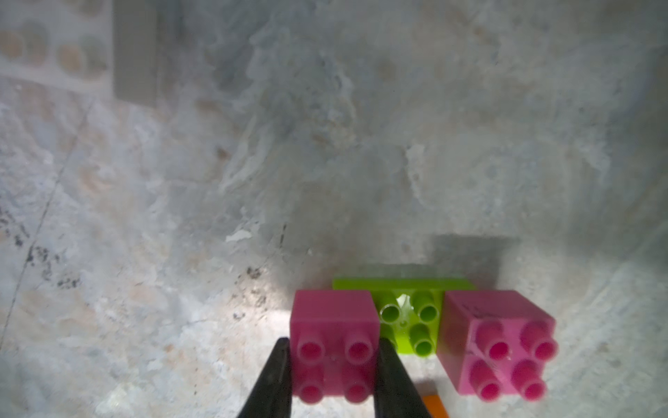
Q1. Estimate depth: the lime brick near (408, 326). [mm] Reply in plain English.
A1. The camera is separated from the lime brick near (408, 326) by 109 mm.

Q2. I need to know if pixel (64, 245) is closer than 50 mm to the camera. Return a boolean.
A2. false

Q3. Let me know the depth of pixel (175, 219). [mm] Reply in plain English.
A3. Pixel (175, 219) appears at a camera distance of 106 mm.

Q4. what is distance of pixel (439, 129) to the camera
[mm] Reply in plain English.
A4. The estimated depth of pixel (439, 129) from the camera is 100 mm.

